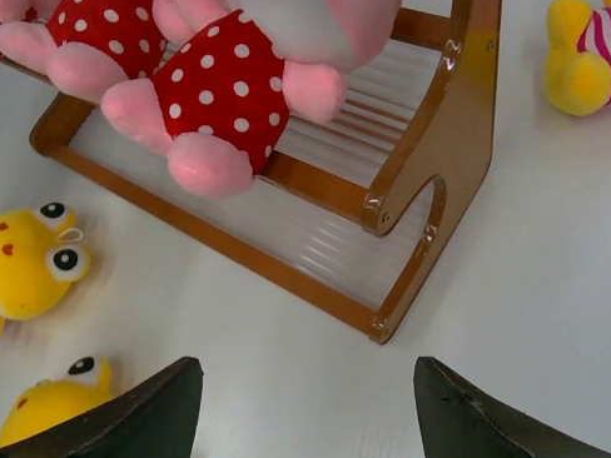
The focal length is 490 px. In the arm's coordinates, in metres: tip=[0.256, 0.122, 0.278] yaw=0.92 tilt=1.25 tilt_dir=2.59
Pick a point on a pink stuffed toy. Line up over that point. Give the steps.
Pink stuffed toy: pixel (264, 60)
Where the gripper would land: (407, 440)
Error right in the picture ≈ -0.040 m
Error up in the picture ≈ 0.182 m
Picture right, in the arm's axes = (cos(yaw), sin(yaw)) = (cos(0.92), sin(0.92)) = (0.606, 0.796)
Picture up, in the arm's axes = (-sin(yaw), cos(yaw)) = (-0.796, 0.606)
Move = error right × picture right + error up × picture up = -0.040 × (0.606, 0.796) + 0.182 × (-0.796, 0.606) = (-0.169, 0.078) m
New position = tip + move = (0.256, 0.122) + (-0.169, 0.078) = (0.087, 0.200) m
Length of the move = √((-0.169)² + 0.078²) = 0.186 m
Lined up already (within 0.02 m)? 0.186 ≥ 0.02, so no
